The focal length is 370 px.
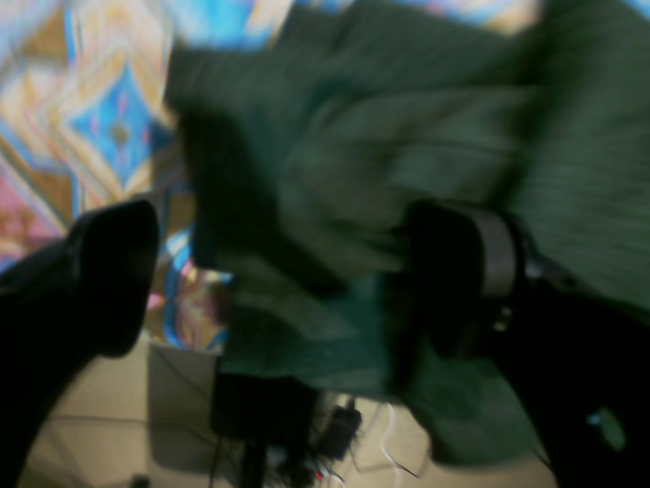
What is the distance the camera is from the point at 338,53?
0.352ft

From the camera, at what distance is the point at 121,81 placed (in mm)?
123

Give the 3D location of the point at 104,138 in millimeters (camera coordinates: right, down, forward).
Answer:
(-80, -38, 128)

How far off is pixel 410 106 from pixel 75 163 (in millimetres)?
120

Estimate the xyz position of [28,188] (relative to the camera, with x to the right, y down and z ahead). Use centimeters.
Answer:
(-11.3, -2.1, 13.2)

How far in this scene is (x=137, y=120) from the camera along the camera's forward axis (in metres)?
0.127

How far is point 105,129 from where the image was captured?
0.417 feet

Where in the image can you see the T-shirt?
(401,149)

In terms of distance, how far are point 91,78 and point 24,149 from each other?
3.8 centimetres

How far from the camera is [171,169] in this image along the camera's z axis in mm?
132

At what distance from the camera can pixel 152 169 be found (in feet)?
0.434

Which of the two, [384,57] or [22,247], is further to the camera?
[22,247]

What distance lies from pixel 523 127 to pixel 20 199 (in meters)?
0.177

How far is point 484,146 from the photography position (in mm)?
111

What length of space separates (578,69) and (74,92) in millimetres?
159

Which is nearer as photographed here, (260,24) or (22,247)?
(260,24)

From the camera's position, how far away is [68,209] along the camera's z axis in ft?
0.444

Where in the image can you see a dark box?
(262,407)
